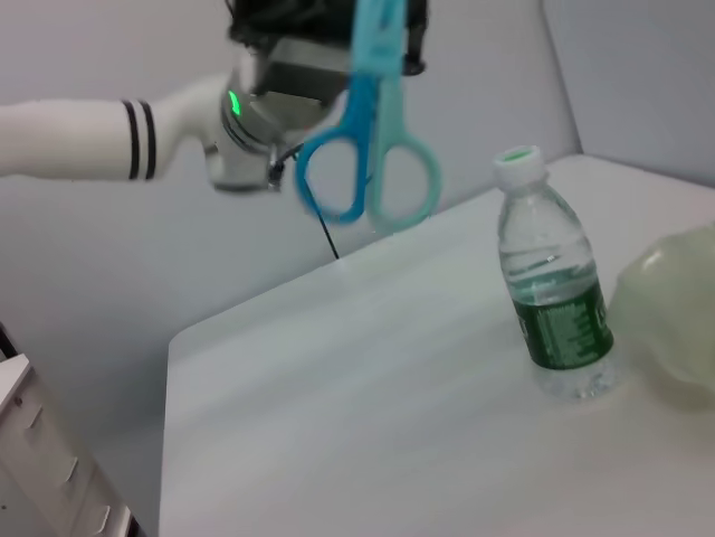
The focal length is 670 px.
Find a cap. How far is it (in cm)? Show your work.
Position in the image: (520, 167)
Edge pixels: (496, 174), (543, 159)
Apparent span = √((543 - 496)² + (174 - 159)²) = 49 px
Physical span ≈ 2.9 cm
Distance = focal length · physical span / apparent span = 670 · 2.9 / 49 = 39.7 cm
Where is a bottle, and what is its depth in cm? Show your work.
Position in the image: (544, 246)
Edge pixels: (516, 149), (585, 398)
Apparent span = √((585 - 516)² + (398 - 149)²) = 258 px
Physical span ≈ 17.9 cm
Distance = focal length · physical span / apparent span = 670 · 17.9 / 258 = 46.5 cm
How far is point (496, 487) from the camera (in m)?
0.431
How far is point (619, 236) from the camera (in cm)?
66.5
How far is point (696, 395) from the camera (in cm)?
44.0
